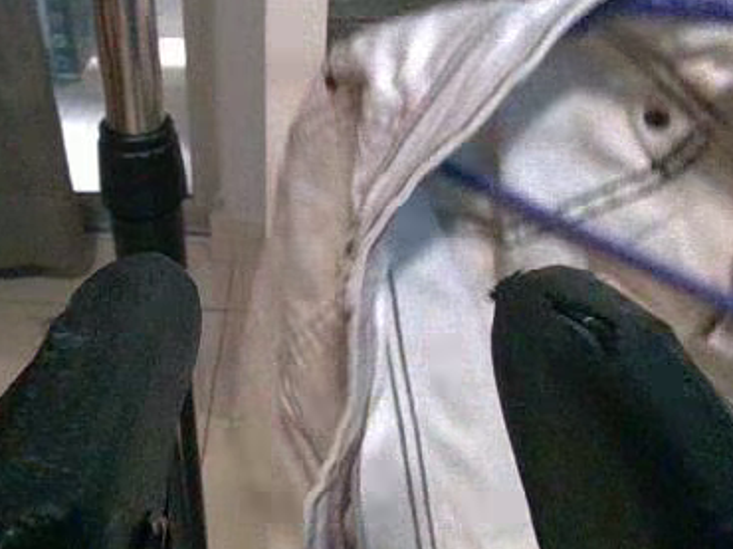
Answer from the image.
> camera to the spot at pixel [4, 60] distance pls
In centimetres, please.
98.2 centimetres
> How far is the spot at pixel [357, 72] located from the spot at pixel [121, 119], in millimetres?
87 millimetres
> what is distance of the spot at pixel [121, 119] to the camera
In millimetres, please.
282 millimetres
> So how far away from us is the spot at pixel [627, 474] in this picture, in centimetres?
7.1 centimetres
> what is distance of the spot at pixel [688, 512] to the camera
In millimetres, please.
65 millimetres
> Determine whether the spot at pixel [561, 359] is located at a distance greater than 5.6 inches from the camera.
no
